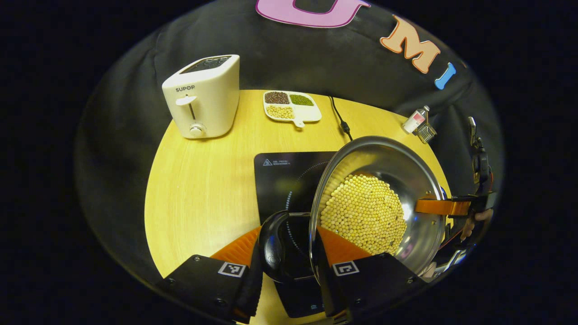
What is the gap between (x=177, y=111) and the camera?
16.9cm

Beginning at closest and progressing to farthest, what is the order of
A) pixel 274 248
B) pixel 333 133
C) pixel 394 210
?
pixel 274 248, pixel 394 210, pixel 333 133

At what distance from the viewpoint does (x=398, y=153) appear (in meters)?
0.18

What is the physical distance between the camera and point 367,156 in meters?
0.19

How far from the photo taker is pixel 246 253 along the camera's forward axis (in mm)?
84

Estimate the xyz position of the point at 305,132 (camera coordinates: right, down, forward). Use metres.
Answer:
(0.037, -0.087, 0.327)

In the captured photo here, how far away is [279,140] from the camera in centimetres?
29.7

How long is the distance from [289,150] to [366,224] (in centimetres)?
20.7

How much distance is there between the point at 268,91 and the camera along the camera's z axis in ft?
1.25

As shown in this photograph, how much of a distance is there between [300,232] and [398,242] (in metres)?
0.19

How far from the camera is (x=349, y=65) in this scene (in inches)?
12.73

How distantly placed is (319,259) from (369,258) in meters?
0.04

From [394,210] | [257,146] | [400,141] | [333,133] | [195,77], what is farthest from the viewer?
[400,141]

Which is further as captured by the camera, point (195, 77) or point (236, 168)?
point (236, 168)

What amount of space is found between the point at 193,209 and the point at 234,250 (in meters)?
0.15

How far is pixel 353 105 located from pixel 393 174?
393 mm

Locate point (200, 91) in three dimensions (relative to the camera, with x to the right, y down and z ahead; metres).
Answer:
(-0.131, -0.124, 0.159)

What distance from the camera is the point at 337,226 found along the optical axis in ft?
0.54

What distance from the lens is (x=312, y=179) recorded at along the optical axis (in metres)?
0.21

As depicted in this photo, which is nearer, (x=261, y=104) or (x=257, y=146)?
(x=257, y=146)

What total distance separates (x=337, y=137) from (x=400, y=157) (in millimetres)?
184

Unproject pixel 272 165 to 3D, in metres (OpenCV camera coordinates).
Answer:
(-0.024, 0.000, 0.209)

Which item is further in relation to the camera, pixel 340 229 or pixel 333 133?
pixel 333 133
